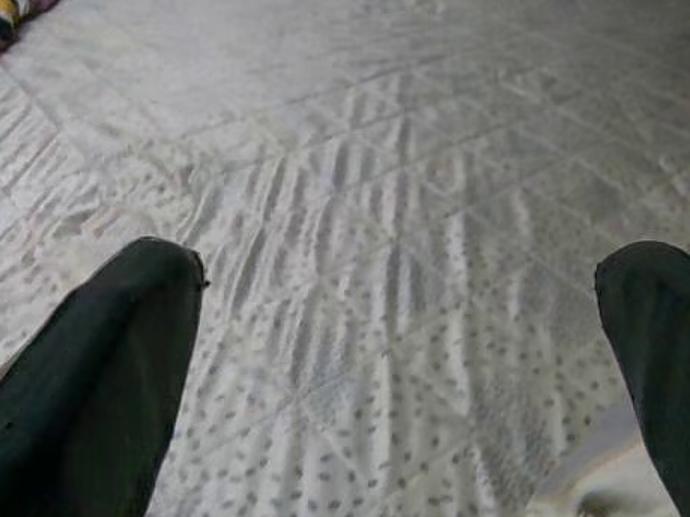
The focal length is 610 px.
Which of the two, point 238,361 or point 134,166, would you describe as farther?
point 134,166

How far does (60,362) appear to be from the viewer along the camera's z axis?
6.4cm

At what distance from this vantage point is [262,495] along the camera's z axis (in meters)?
0.426

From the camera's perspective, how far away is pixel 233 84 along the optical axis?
83.0 cm

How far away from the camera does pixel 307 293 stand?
561 mm

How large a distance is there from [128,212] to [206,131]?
0.167m

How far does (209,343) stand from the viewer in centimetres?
51.5

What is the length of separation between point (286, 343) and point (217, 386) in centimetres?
6.7

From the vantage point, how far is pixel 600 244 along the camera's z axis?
635 millimetres

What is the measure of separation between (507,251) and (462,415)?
20.2 cm

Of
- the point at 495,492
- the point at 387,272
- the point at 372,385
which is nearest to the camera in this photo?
the point at 495,492

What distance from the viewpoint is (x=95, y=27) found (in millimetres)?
939

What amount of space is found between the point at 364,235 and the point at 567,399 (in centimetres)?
24.7

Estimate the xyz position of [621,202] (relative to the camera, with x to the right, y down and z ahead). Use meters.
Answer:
(0.317, -0.064, 0.688)

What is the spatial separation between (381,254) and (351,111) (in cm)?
27.1

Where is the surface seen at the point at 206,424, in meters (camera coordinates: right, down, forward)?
(-0.103, 0.123, 0.462)

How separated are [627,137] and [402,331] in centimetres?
46.9

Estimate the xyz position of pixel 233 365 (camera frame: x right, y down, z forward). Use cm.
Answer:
(-9.0, 8.7, 50.0)

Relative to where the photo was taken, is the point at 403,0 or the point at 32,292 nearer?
the point at 32,292

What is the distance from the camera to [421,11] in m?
1.051

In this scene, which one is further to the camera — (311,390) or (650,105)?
(650,105)

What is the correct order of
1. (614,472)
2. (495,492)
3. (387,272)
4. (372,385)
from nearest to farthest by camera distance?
(614,472) → (495,492) → (372,385) → (387,272)

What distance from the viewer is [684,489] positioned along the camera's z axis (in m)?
0.082
